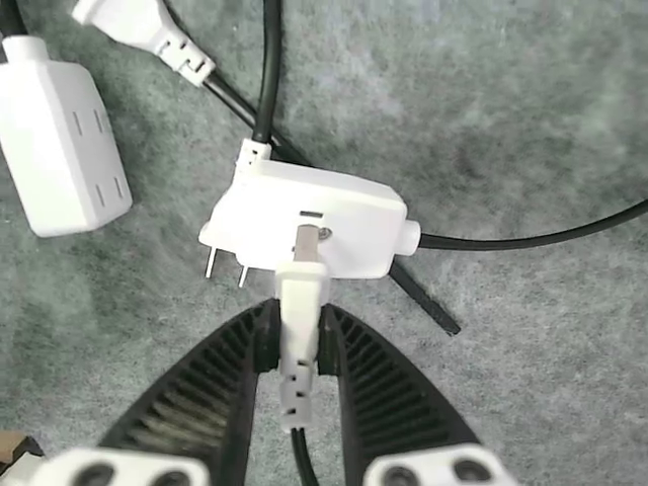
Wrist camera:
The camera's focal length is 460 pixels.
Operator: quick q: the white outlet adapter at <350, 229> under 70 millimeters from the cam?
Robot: No.
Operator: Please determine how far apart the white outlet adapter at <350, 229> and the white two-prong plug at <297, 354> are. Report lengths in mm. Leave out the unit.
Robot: 40
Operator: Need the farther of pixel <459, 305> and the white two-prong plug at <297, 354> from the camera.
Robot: pixel <459, 305>
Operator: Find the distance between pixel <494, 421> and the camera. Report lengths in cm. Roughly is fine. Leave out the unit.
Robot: 19
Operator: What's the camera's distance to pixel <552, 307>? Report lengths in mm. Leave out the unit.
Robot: 173
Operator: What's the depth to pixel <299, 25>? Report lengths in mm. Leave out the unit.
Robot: 142
